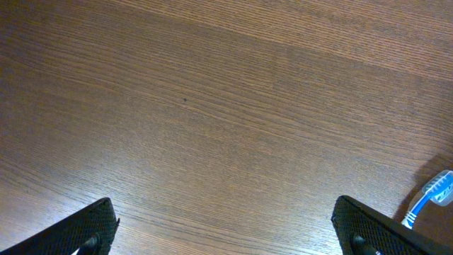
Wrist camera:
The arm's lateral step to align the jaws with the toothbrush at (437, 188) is 9.1 in right.
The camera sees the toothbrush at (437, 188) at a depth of 9.8 in.
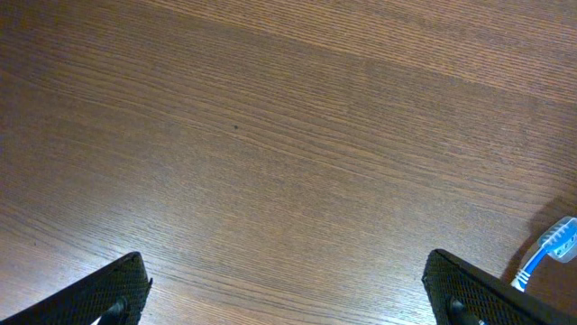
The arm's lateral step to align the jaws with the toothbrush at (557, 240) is 9.1 in right.
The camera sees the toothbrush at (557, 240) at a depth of 9.8 in.
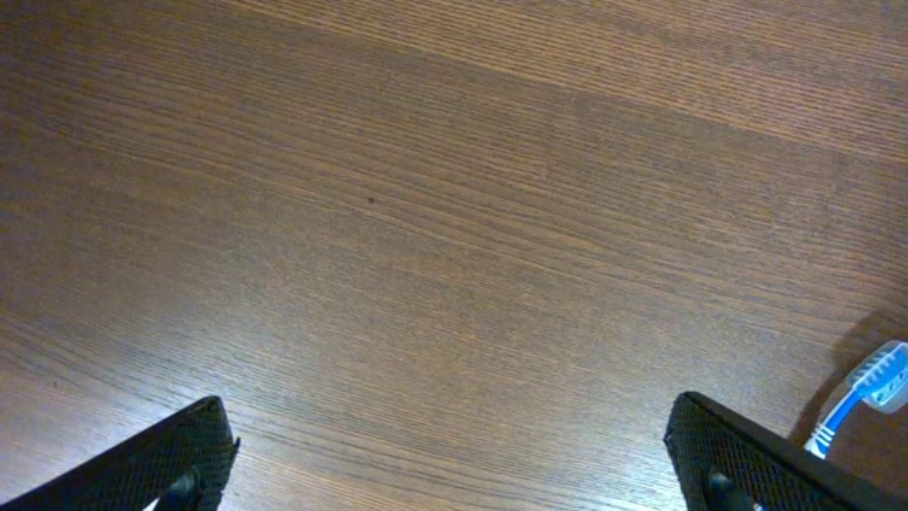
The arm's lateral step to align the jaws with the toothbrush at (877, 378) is 9.1 in right.
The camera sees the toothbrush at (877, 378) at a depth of 9.8 in.
